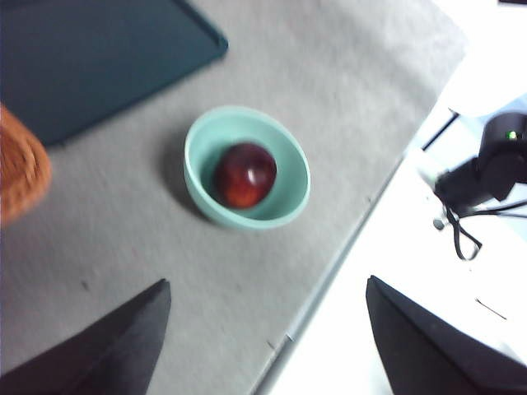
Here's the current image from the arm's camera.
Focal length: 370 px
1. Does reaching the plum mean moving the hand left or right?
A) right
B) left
B
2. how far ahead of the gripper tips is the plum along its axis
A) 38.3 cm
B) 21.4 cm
B
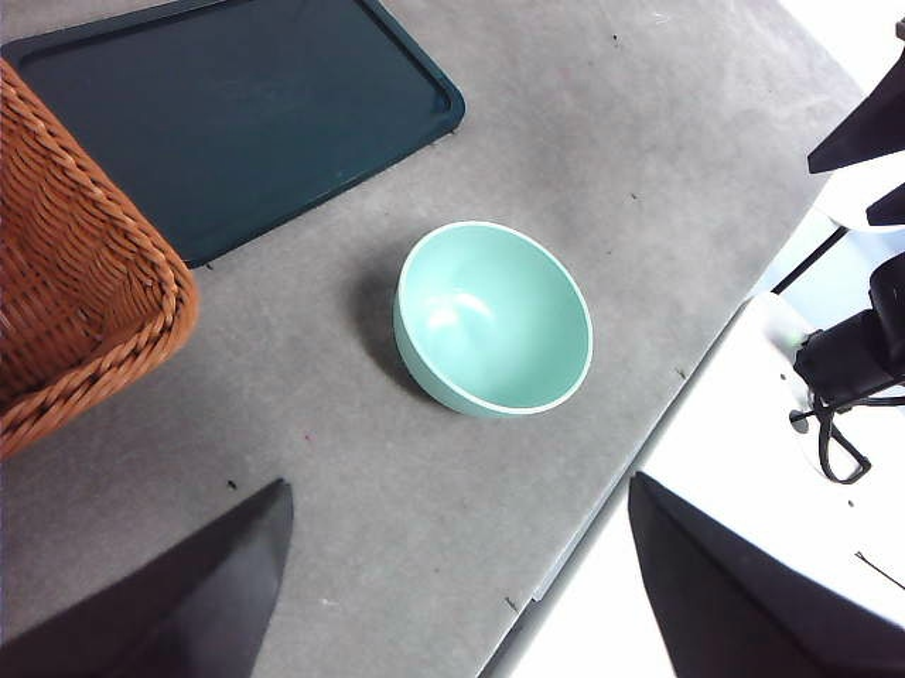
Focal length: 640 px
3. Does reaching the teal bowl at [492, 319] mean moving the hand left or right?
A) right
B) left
A
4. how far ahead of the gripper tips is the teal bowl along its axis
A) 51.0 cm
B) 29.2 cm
B
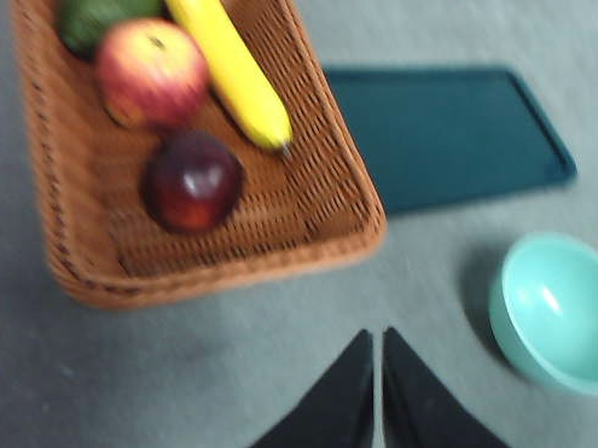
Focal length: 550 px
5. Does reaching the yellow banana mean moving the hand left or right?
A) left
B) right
A
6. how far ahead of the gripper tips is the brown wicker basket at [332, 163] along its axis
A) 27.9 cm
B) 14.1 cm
A
